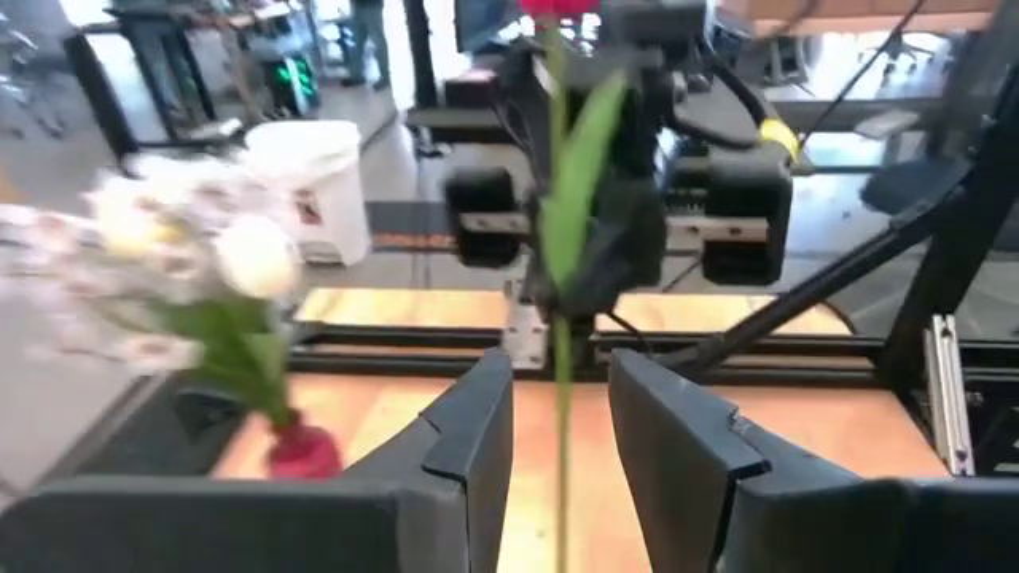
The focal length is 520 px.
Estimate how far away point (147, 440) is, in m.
0.531
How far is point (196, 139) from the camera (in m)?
3.943
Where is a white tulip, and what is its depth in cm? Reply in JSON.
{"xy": [257, 249], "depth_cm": 28.3}
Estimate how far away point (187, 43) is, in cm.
378.5
